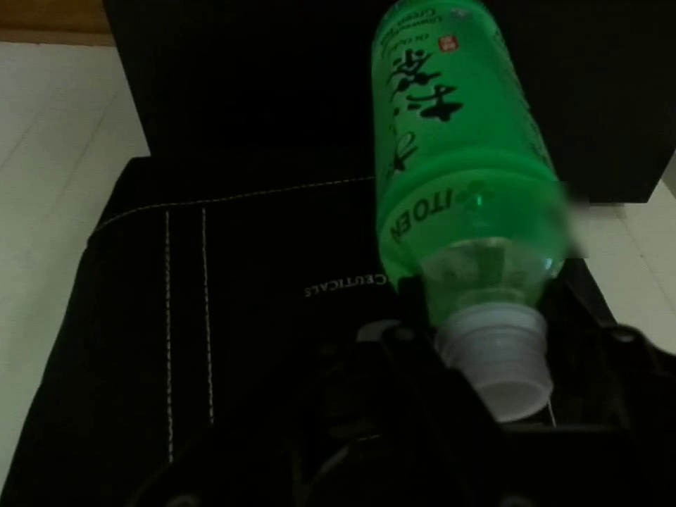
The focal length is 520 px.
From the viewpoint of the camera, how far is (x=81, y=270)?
1.241 feet

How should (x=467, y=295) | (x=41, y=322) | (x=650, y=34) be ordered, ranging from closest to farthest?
1. (x=467, y=295)
2. (x=650, y=34)
3. (x=41, y=322)

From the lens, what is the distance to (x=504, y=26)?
1.398 feet

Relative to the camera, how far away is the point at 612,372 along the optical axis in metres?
0.101

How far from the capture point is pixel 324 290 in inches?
12.57

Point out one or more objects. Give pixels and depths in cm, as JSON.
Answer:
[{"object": "bottle", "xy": [460, 127], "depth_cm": 17.4}, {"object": "bag", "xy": [136, 338], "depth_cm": 32.9}]

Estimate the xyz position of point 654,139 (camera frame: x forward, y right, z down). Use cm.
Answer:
(50.4, 32.5, -11.7)

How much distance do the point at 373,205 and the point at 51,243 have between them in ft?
1.302

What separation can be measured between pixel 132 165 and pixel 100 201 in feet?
0.807

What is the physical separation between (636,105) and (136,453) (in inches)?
19.96

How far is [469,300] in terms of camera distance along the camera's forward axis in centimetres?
15.3

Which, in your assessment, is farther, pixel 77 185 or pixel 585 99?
pixel 77 185

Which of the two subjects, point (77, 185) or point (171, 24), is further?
point (77, 185)

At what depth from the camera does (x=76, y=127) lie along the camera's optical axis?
28.79 inches

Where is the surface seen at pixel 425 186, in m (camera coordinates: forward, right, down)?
(0.167, 0.029, -0.022)

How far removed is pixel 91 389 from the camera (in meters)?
0.319

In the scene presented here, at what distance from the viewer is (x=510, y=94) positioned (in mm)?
191

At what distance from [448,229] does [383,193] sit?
0.106 feet
